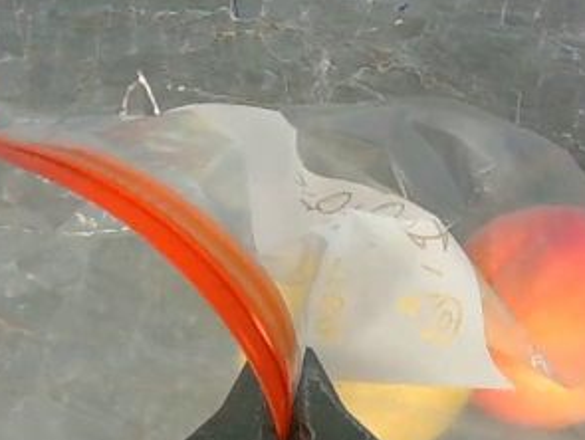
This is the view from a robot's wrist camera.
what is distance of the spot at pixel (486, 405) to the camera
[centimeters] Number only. 31
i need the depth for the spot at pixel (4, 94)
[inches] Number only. 17
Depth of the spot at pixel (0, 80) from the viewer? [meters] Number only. 0.44
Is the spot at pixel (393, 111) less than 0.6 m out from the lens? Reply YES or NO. YES
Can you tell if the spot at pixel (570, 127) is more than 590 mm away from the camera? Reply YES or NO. NO
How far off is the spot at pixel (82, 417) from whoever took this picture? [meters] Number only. 0.39
